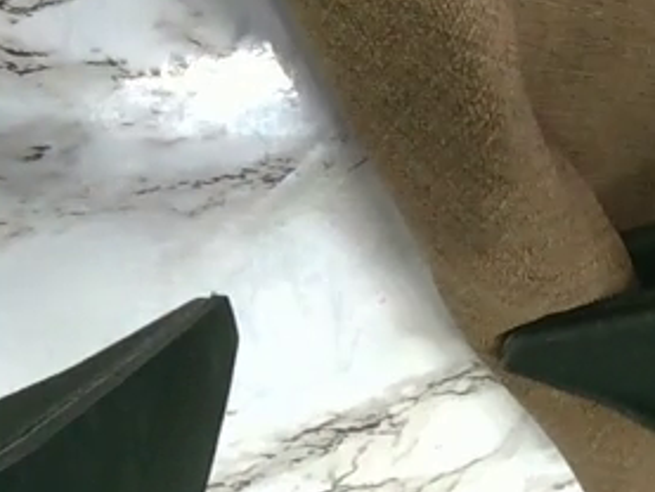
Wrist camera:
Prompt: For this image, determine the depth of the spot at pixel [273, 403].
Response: Approx. 22.5 cm.

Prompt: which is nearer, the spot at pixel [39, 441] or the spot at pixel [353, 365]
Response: The spot at pixel [39, 441].

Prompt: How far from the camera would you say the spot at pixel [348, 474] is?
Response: Approx. 24.7 cm.

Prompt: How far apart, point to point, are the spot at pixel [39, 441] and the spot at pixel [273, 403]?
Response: Approx. 12.9 cm.

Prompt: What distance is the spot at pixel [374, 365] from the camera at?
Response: Approx. 23.3 cm.

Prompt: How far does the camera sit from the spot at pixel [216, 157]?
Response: Approx. 18.8 cm.

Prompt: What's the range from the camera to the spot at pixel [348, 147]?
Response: Approx. 19.6 cm.

